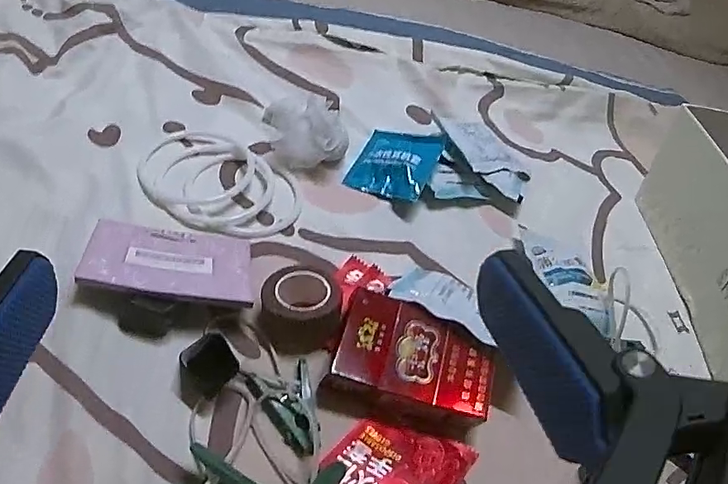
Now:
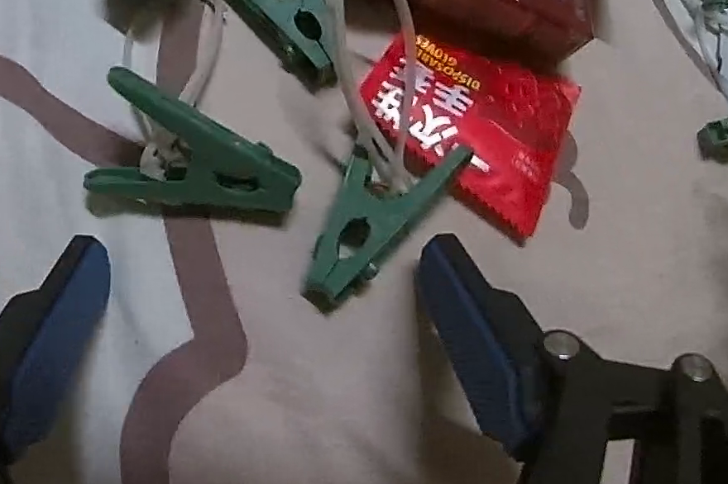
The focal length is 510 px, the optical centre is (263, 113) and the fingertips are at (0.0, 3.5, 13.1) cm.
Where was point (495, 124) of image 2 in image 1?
[404, 482]
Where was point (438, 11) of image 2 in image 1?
[384, 407]
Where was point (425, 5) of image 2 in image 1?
[376, 404]
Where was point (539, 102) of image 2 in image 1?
[441, 466]
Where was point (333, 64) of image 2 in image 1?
[313, 444]
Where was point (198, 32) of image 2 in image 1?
[236, 415]
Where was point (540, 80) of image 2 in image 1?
[447, 450]
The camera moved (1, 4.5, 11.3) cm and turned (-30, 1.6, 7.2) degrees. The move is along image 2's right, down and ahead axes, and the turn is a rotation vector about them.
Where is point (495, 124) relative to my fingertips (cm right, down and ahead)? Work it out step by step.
Match in image 1: (404, 482)
Lens distortion: too large to triangulate
Estimated depth ≈ 13.6 cm
Right of the camera ≈ 6.7 cm
Down from the camera ≈ 0.3 cm
Offset = (right, down, depth) - fingertips = (6.7, 0.3, 13.6) - (0.0, 3.5, 13.1) = (6.7, -3.2, 0.5) cm
Would the fingertips close on that exact spot? no
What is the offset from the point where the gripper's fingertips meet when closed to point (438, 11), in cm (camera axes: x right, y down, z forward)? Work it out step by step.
Match in image 1: (384, 407)
Lens distortion: too large to triangulate
Estimated depth ≈ 15.2 cm
Right of the camera ≈ 5.5 cm
Down from the camera ≈ -3.2 cm
Offset = (right, down, depth) - fingertips = (5.5, -3.2, 15.2) - (0.0, 3.5, 13.1) = (5.5, -6.7, 2.1) cm
Would the fingertips close on that exact spot? no
